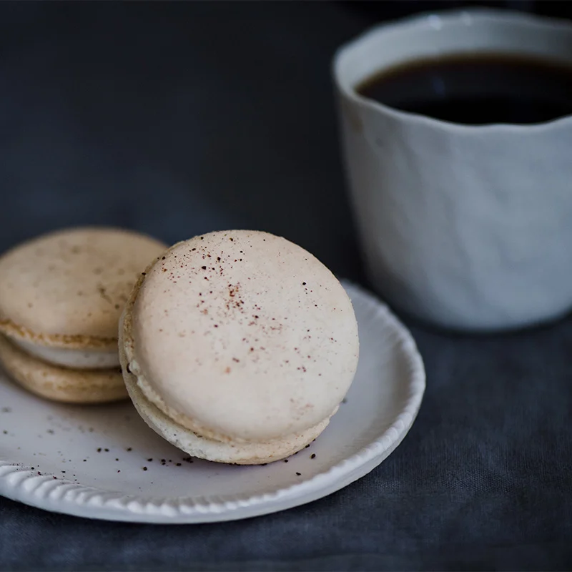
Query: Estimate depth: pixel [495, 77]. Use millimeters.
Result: 309 mm
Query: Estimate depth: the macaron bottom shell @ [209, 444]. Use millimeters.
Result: 240 mm
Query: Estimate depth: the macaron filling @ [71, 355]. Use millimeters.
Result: 268 mm
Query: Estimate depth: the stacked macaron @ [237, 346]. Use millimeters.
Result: 237 mm
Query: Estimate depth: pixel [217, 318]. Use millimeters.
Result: 239 mm
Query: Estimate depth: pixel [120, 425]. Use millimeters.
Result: 267 mm
